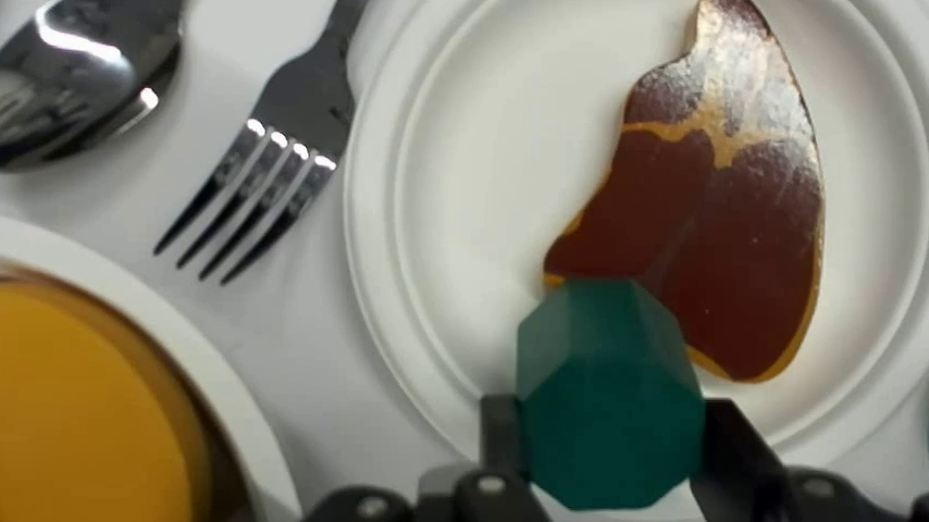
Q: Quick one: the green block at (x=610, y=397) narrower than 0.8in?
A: no
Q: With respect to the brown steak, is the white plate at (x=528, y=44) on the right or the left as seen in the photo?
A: left
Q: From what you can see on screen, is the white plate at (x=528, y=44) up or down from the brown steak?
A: up
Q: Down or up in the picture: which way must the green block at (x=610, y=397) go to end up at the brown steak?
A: up
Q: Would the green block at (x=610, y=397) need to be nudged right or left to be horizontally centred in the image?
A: left
